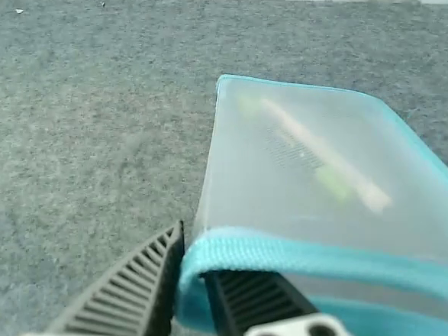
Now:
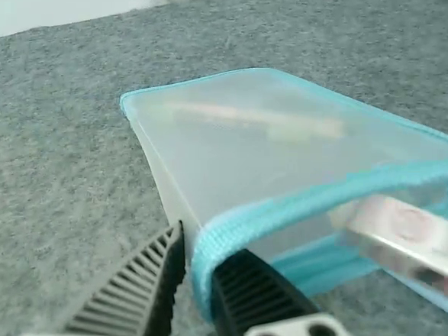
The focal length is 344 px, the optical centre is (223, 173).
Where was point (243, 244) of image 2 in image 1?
moved
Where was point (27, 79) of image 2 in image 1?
[217, 43]
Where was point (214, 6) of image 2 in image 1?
[416, 15]
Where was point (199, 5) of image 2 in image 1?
[400, 11]
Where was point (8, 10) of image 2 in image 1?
out of view
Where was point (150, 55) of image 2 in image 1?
[339, 49]
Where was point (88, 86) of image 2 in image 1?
[271, 64]
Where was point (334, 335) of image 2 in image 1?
on the gripper
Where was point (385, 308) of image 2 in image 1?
out of view
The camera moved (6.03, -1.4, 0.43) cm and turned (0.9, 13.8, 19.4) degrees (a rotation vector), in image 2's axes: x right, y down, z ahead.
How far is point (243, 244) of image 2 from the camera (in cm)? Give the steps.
Same point in image 1: it moved, so can't triangulate
Estimated depth ≈ 10.4 cm
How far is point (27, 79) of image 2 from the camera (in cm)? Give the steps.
Same point in image 1: (217, 43)
Lens distortion: small
Without the rotation = (217, 43) rotated by (-0.9, -13.8, -19.4) degrees = (89, 67)
Disparity in x = 89 − 27 = 62 px
Pixels from centre = 89 − 223 = -134 px
Depth = (focal length × move right − pixels from centre × move ahead) / disparity = (344 × 6.03 − (-134) × 0.43) / 62 = (2074.32 − (-57.62)) / 62 = 2131.94 / 62 = 34.4 cm
